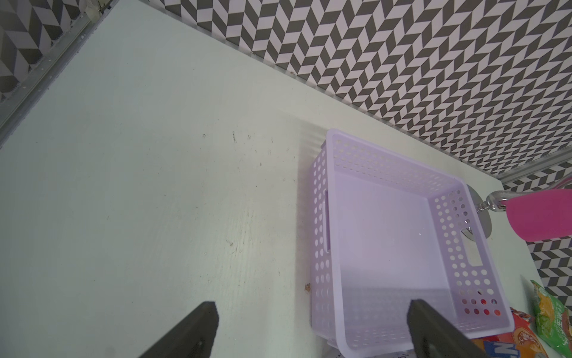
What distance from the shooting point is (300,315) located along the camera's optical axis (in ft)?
0.837

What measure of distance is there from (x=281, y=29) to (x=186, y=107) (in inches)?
8.74

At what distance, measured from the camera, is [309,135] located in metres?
0.388

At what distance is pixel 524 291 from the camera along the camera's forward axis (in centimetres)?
52.9

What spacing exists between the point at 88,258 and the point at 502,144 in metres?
0.939

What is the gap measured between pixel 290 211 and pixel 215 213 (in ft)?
0.344

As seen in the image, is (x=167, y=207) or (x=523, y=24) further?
(x=523, y=24)

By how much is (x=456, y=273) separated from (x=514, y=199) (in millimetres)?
178

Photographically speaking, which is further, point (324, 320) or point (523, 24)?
point (523, 24)

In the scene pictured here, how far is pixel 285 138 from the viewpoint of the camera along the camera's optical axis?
14.02 inches

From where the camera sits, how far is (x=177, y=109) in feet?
0.948

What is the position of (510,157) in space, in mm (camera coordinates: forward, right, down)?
(662, 692, -103)

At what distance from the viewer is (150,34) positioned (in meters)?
0.319

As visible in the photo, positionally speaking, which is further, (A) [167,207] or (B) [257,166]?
(B) [257,166]

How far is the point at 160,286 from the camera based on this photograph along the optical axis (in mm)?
207

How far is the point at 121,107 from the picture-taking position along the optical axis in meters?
0.259

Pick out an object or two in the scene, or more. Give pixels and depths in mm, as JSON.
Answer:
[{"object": "basket", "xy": [322, 235], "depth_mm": 263}]

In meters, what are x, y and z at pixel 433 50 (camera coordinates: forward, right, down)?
(0.395, 0.259, -0.259)
